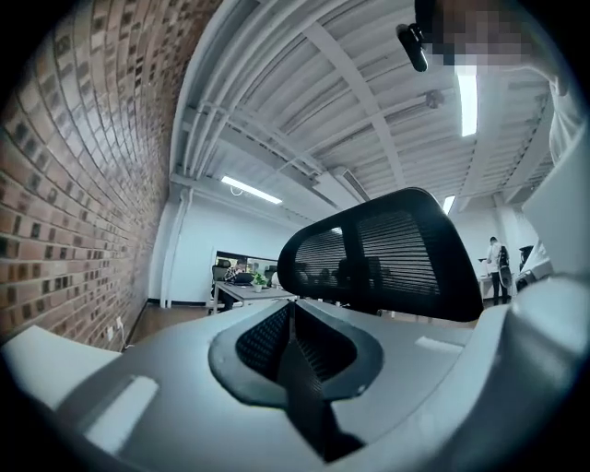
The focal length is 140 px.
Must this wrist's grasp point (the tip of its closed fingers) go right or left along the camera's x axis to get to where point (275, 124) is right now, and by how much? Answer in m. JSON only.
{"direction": "left", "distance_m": 0.296}

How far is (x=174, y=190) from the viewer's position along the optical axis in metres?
2.511

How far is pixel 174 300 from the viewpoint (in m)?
2.215

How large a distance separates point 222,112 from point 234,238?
9.460ft

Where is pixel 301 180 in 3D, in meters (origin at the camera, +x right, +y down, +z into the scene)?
(0.134, -1.039, 2.707)

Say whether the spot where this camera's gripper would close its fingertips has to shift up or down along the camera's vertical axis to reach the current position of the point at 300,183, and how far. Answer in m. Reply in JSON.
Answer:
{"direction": "up", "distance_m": 0.997}

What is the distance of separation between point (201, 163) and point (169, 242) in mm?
1697

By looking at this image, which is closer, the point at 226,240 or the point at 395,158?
the point at 395,158

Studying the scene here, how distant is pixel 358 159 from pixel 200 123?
2.482 metres

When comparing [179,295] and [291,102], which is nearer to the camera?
[291,102]

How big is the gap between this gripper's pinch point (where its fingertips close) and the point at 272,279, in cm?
346.1

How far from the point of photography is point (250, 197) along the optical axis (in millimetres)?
3286

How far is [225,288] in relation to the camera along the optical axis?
1786mm

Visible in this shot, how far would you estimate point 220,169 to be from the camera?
2671mm

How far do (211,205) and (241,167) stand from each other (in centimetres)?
125.9

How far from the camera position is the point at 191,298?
247.8 centimetres

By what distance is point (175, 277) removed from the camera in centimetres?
232.1

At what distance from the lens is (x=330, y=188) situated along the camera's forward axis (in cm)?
263.6

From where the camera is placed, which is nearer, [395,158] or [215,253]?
[395,158]

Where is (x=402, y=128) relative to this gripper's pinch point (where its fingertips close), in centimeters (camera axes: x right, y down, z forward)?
(155.3, -156.0, 133.8)

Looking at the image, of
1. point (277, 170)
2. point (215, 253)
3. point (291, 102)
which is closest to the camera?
point (291, 102)

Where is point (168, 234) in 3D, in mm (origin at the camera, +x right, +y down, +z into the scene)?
(-2752, 64, 2405)

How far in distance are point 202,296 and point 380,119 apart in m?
4.412

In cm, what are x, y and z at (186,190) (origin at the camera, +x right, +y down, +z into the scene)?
(-218.6, -83.4, 233.2)

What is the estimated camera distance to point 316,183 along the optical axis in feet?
8.443

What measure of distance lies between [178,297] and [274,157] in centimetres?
343.0

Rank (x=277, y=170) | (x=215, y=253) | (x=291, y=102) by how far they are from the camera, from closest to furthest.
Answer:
(x=291, y=102) → (x=277, y=170) → (x=215, y=253)
